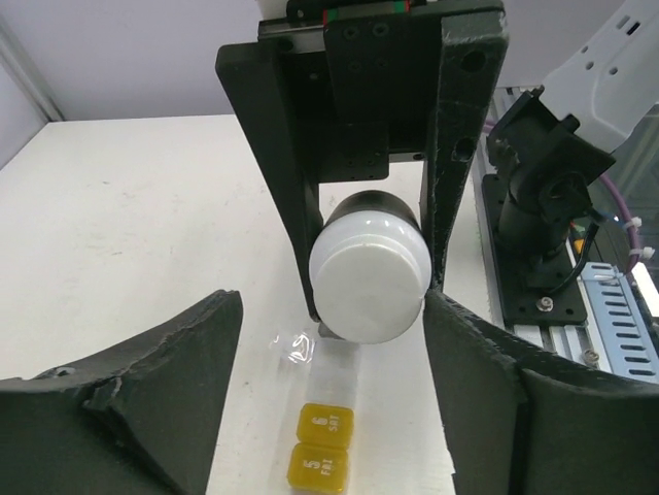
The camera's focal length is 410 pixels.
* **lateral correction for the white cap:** right
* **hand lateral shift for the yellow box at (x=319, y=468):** 0.007 metres left
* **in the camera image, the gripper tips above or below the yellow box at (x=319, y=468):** above
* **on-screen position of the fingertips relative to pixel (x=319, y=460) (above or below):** above
